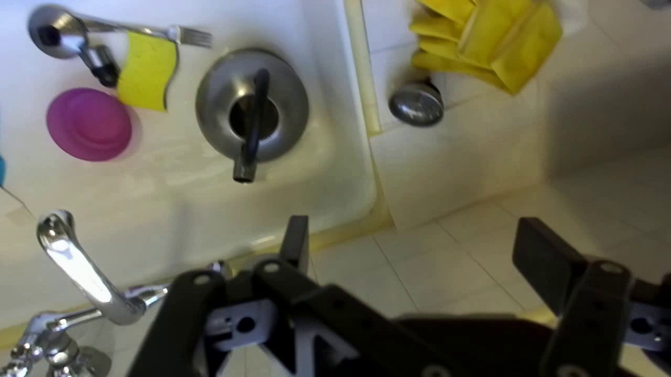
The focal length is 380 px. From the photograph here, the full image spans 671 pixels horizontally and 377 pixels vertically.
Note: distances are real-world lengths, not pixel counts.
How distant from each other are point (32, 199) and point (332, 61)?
56.3 cm

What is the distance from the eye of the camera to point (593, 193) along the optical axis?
2.121 feet

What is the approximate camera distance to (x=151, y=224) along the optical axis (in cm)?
72.5

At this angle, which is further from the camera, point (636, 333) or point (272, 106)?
point (272, 106)

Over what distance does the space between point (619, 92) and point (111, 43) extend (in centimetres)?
83.8

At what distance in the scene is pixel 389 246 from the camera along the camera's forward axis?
2.137 feet

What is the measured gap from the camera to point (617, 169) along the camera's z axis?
0.691 metres

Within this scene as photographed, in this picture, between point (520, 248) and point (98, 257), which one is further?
point (98, 257)

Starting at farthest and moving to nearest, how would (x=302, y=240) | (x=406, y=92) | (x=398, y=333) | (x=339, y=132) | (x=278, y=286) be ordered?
1. (x=339, y=132)
2. (x=406, y=92)
3. (x=302, y=240)
4. (x=278, y=286)
5. (x=398, y=333)

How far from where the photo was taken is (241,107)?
0.610 meters

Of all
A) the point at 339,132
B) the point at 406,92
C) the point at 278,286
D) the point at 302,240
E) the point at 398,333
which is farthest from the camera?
the point at 339,132

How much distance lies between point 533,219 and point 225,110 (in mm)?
544

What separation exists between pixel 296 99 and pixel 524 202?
0.428 meters

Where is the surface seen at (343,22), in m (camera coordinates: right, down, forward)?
(0.006, -0.231, 0.532)

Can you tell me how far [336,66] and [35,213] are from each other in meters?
0.580

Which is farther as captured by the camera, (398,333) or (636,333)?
(636,333)

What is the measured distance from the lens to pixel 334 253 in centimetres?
67.2

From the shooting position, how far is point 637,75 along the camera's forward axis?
655mm

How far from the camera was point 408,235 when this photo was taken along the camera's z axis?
0.665 meters

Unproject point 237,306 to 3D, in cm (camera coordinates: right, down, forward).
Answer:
(-2.9, 3.4, 11.0)

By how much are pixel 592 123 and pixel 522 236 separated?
656mm

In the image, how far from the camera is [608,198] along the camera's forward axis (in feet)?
2.058

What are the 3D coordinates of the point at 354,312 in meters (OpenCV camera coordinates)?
(0.004, 0.029, 0.090)
